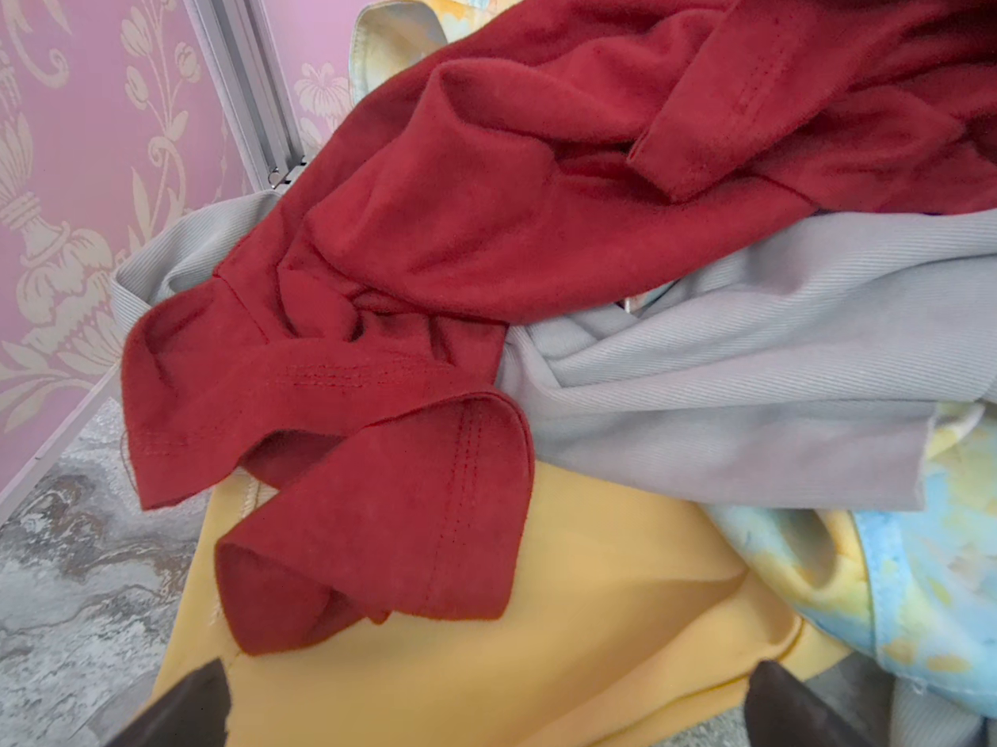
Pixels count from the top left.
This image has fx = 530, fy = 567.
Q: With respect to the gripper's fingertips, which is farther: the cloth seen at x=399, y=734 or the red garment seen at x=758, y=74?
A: red garment
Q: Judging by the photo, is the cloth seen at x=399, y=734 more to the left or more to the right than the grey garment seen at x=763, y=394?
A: left
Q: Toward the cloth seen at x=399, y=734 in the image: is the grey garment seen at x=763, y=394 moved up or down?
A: down
